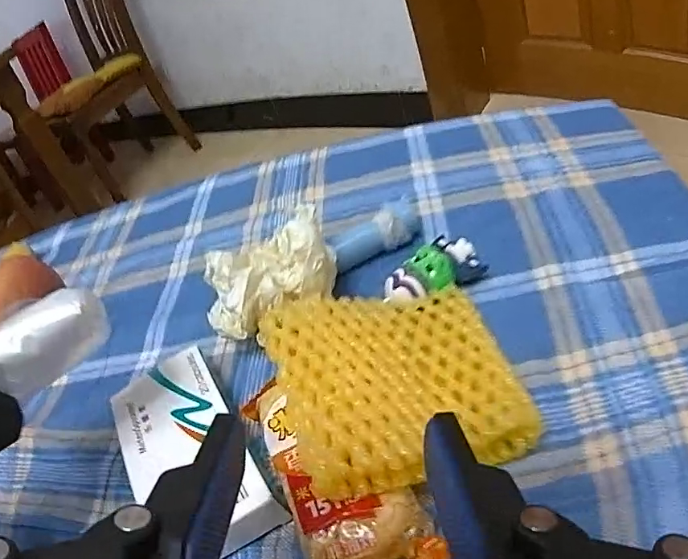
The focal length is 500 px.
Operator: How far does pixel 481,16 lie from the point of view of this shot? Tell me briefly.
Robot: Estimated at 50.6 inches.
Operator: Relative to the camera, is pixel 333,175 nearer than pixel 128,123?
Robot: yes
Operator: Checking: how far is pixel 499,2 from my camera right now? Tell me briefly.
Robot: 48.1 inches or so.
Operator: More than 1.5 inches between the camera and pixel 169,538?
Robot: yes
Operator: What's the camera's distance to pixel 215,433? Answer in a sentence.
Robot: The depth is 4.1 inches.
Operator: pixel 579,211 further than 17 inches from cam
Robot: no
